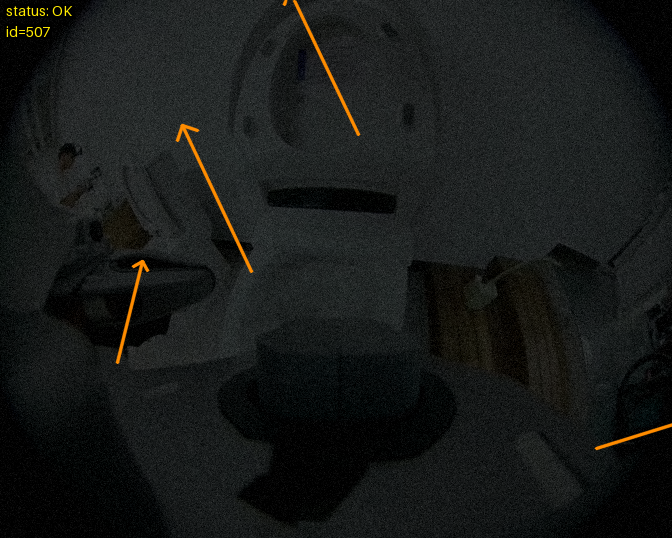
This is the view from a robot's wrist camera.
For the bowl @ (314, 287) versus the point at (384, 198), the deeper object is the bowl @ (314, 287).
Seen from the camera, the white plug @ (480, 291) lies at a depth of 50 cm.
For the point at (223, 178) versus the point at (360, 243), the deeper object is the point at (223, 178).
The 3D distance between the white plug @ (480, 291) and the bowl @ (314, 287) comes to 64 cm.
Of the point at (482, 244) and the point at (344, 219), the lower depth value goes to the point at (344, 219).
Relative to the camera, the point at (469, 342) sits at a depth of 48 cm.
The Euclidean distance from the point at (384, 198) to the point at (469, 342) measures 63 cm.
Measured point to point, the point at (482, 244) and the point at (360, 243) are 65 cm apart.
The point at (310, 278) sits 50 cm from the camera.
